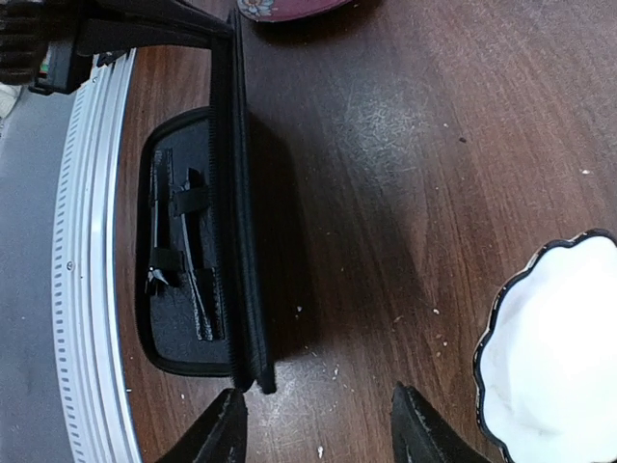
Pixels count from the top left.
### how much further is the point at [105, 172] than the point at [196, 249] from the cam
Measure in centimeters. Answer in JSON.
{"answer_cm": 7.2}

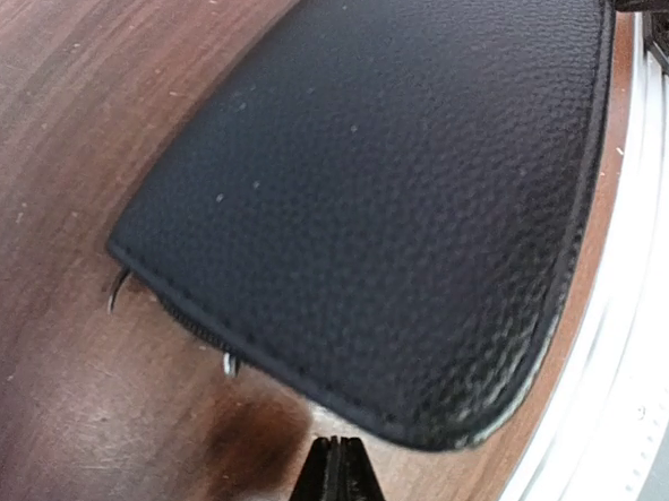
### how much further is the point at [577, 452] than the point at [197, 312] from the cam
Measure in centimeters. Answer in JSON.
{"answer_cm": 7.5}

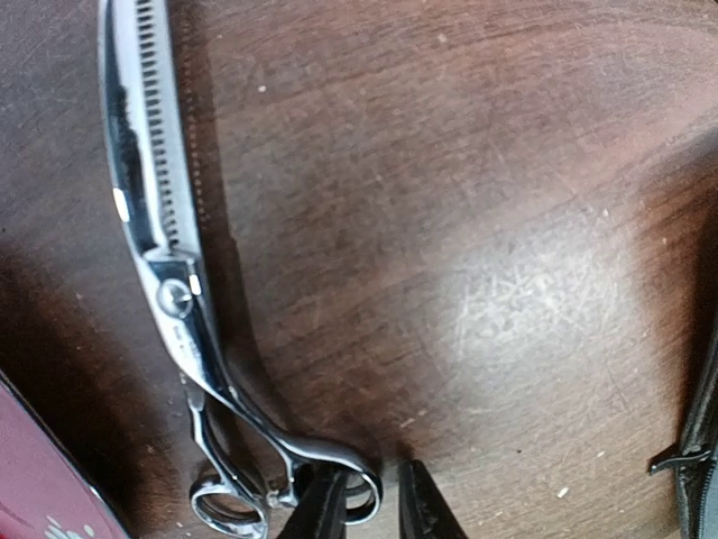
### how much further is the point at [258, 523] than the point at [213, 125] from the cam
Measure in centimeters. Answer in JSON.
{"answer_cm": 3.3}

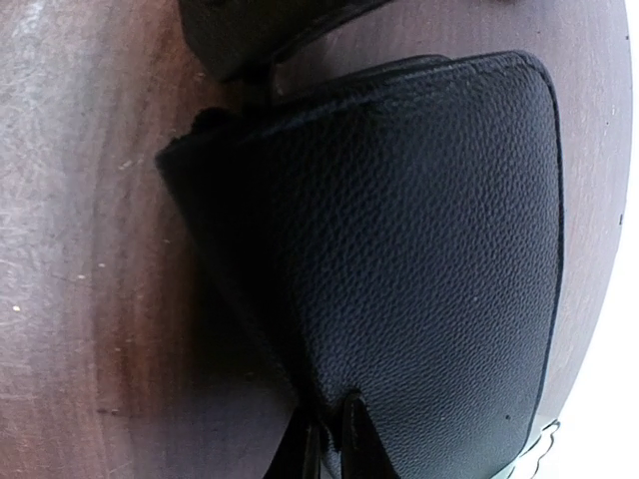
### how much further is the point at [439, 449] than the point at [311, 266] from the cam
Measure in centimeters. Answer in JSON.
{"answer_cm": 4.8}

